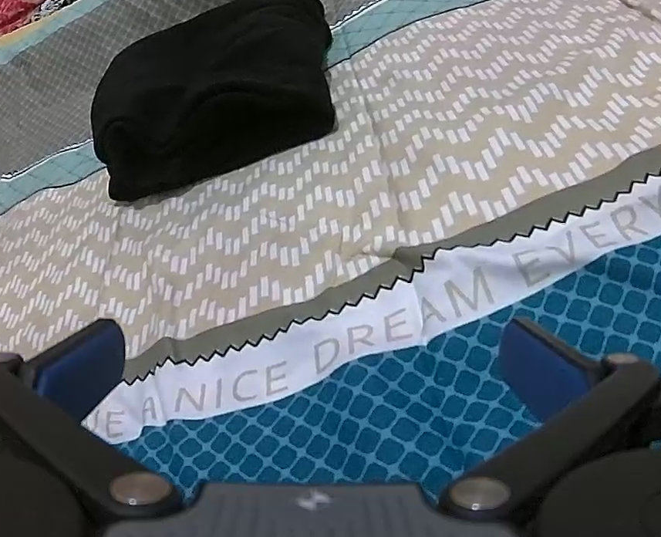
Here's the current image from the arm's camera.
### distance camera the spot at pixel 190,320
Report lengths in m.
0.340 m

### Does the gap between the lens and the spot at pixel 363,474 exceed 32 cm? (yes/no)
no

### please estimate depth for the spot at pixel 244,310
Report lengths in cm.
32.7 cm

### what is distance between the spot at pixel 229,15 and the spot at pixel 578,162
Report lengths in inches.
14.4 in

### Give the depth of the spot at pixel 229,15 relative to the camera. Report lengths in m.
0.503 m

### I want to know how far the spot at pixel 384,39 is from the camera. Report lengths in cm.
47.7 cm

